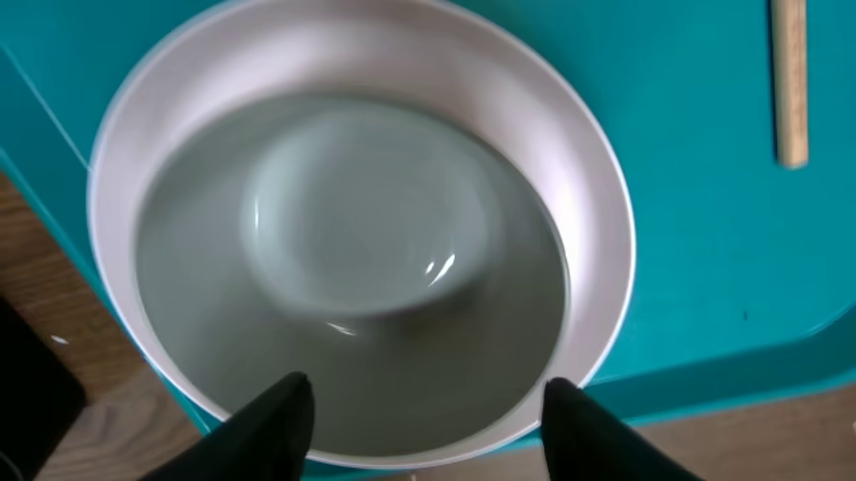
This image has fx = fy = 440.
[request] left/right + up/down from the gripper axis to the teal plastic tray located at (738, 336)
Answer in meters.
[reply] You'd move 0.130 meters to the right and 0.042 meters down.
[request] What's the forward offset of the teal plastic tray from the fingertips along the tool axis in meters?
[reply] Estimated 0.074 meters.
